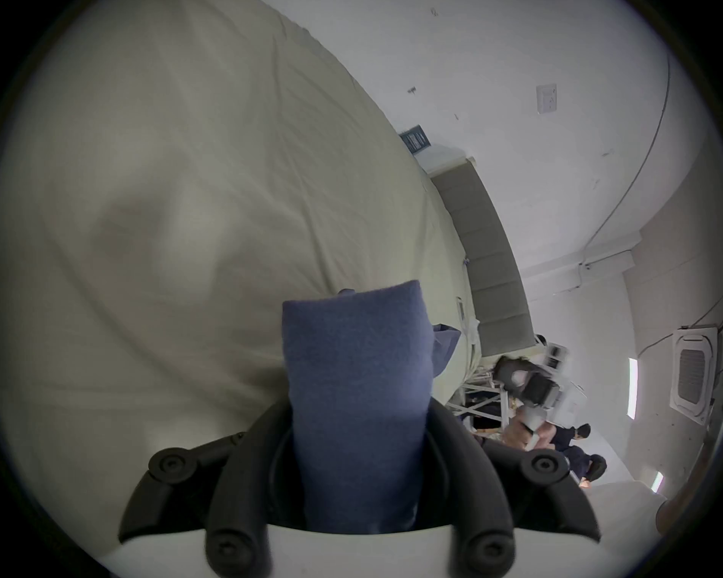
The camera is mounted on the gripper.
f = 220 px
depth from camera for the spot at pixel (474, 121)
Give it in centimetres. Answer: Maybe 87.3cm.
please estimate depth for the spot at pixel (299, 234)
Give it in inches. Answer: Its depth is about 6.3in.
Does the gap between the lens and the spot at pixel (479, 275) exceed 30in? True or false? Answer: true
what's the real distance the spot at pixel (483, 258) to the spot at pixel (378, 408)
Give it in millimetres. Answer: Around 1126mm, point to point.
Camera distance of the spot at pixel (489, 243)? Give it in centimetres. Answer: Its depth is about 98.3cm.
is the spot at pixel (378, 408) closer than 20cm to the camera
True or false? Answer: true
